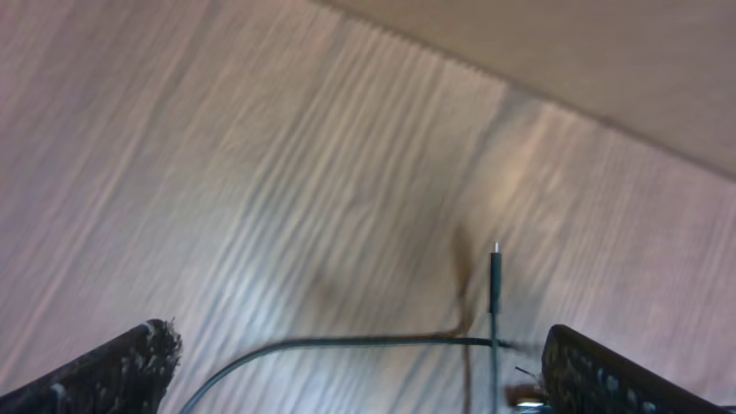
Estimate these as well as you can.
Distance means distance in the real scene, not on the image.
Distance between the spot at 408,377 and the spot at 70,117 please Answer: 27.2 centimeters.
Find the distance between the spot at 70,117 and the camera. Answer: 24.1 centimeters.
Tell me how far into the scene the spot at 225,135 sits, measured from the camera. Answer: 24.2 centimeters.
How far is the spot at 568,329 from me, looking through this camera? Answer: 8.8 centimeters.
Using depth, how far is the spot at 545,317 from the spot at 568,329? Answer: 16.3 centimeters.
